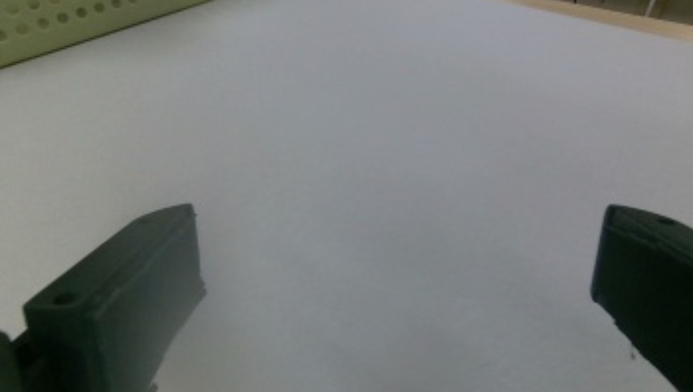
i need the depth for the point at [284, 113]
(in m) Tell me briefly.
0.271 meters.

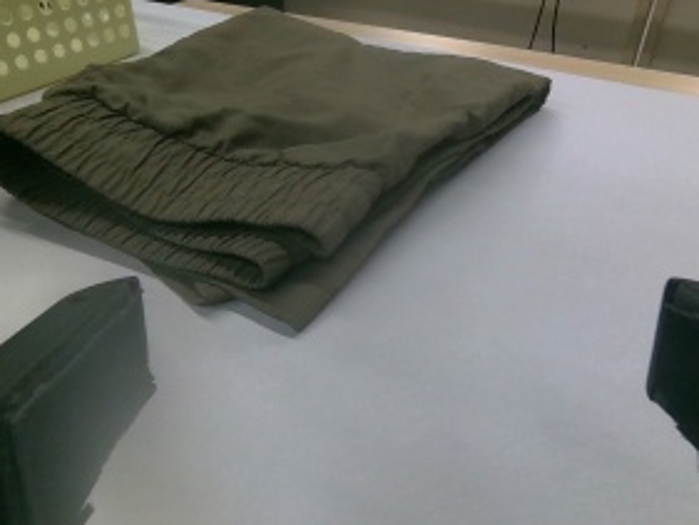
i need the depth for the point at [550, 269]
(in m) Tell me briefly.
0.228 meters.

